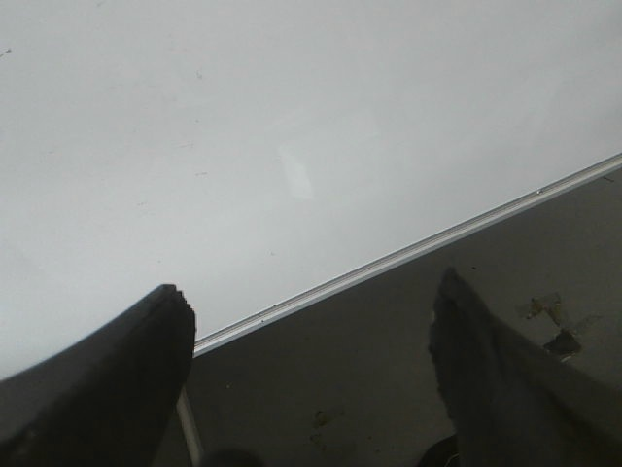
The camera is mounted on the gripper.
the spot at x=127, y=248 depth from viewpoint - 0.36 m
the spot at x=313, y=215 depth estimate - 0.39 m
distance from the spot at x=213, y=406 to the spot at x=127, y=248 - 0.85 m
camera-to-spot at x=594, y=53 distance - 0.37 m
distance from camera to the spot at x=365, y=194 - 0.39 m
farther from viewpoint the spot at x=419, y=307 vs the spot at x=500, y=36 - the spot at x=419, y=307
